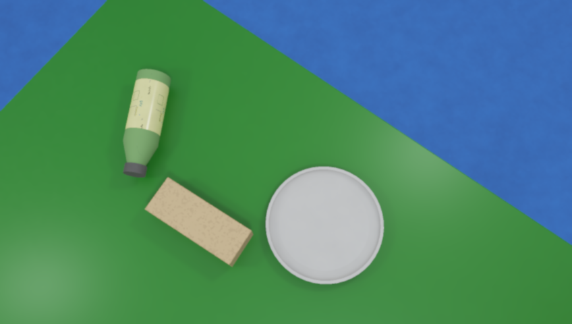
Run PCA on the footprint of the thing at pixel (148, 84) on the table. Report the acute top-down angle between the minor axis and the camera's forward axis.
84 deg
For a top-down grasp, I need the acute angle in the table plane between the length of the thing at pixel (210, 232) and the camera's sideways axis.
32 deg
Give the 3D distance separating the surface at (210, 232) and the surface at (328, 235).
6 inches
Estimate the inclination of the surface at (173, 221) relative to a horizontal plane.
0 deg
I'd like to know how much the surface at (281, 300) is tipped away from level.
0 deg
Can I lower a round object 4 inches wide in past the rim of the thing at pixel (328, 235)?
yes
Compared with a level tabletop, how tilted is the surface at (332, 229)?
0 deg
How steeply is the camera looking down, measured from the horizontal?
74 deg
